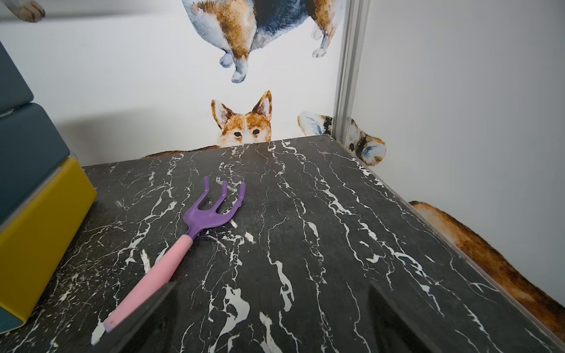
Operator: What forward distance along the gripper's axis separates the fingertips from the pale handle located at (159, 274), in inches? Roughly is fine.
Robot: about 3in
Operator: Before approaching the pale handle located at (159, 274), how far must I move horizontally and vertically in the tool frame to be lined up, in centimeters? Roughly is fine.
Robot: 12cm to the left / 9cm down
